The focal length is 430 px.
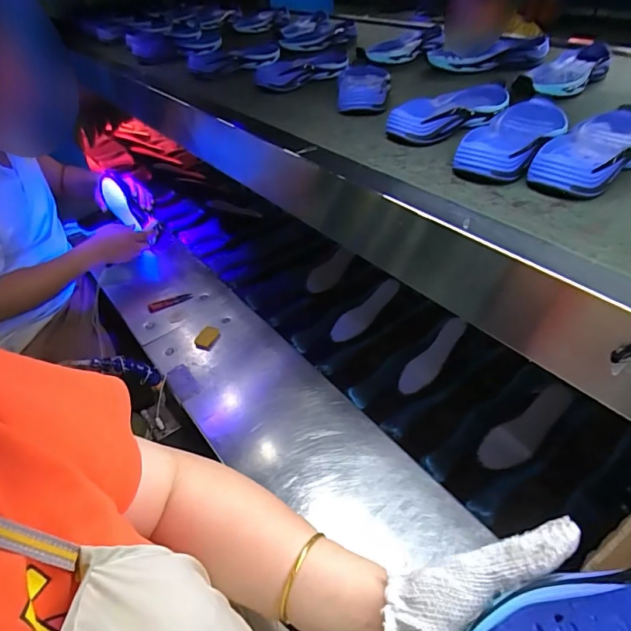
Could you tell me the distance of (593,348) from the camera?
2.280ft

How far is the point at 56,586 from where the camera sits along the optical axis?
6.96 inches

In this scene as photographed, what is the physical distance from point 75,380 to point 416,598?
0.258 m

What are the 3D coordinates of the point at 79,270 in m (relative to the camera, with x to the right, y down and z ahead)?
(-0.557, -0.107, 1.010)

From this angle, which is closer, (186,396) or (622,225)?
(622,225)

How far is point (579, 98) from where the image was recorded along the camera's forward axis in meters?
0.675

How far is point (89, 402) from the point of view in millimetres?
283

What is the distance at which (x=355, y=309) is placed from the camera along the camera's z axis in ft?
3.233

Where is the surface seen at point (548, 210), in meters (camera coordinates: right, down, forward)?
(0.231, -0.104, 0.425)

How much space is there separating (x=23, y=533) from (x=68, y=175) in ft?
4.329

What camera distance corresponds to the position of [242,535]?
0.303 m

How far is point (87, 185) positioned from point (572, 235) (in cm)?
126.9

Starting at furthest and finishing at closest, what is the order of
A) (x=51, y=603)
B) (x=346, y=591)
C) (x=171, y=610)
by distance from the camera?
(x=346, y=591), (x=171, y=610), (x=51, y=603)

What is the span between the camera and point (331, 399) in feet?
2.567

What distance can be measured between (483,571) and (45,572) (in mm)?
225

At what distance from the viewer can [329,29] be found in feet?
3.648

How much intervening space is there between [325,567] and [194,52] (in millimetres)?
1163

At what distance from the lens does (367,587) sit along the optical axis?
279mm

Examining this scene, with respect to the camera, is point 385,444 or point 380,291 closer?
point 385,444

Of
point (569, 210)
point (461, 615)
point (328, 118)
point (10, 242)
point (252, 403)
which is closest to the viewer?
point (461, 615)

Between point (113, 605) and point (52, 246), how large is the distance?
1.144 m

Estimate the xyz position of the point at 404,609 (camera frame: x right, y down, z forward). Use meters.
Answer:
(0.054, 0.179, 0.261)

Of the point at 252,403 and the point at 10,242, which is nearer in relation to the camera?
the point at 252,403
